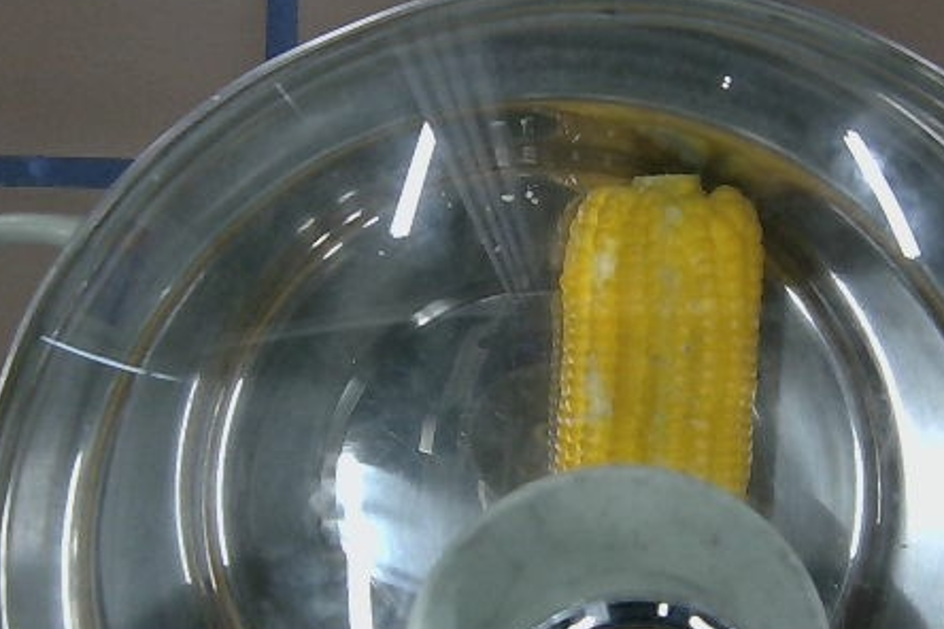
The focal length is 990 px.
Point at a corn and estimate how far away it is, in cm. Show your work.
Position in the image: (662, 277)
Edge pixels: (561, 326), (758, 338)
Size in pixels = sqrt((758 - 561)^2 + (338 - 326)^2) = 197 px
Real size: about 4.9 cm
Distance = focal length * real size / size in pixels = 990 * 4.9 / 197 = 24.6 cm
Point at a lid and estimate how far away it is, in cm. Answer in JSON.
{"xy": [275, 387], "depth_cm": 26.8}
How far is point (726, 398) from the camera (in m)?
0.239
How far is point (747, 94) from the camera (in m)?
0.210
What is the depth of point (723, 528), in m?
0.161
